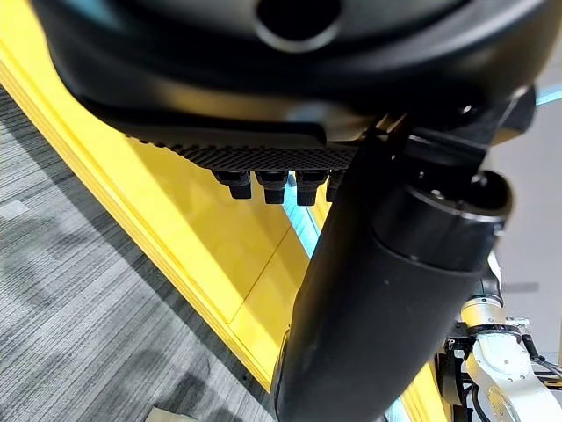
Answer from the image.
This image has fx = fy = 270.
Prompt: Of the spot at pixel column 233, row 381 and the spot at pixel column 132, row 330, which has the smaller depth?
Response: the spot at pixel column 132, row 330

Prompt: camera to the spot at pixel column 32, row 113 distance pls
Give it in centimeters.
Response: ~38.6 cm

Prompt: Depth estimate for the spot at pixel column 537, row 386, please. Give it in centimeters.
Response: ~27.4 cm

